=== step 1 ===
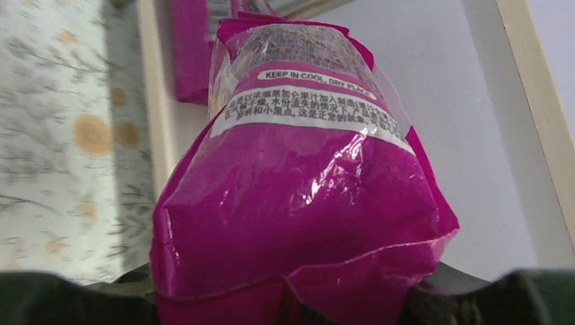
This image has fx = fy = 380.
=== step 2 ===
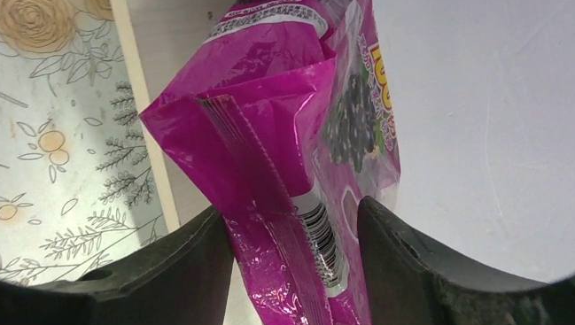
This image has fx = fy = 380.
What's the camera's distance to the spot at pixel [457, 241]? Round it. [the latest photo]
46 centimeters

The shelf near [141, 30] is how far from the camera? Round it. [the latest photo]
17 centimeters

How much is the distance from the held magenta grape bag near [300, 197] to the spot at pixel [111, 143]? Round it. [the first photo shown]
34 centimeters

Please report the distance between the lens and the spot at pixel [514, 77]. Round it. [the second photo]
35 centimeters

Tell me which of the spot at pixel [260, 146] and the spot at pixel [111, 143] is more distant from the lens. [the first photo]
the spot at pixel [111, 143]

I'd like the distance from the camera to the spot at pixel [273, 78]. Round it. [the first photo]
9 centimeters

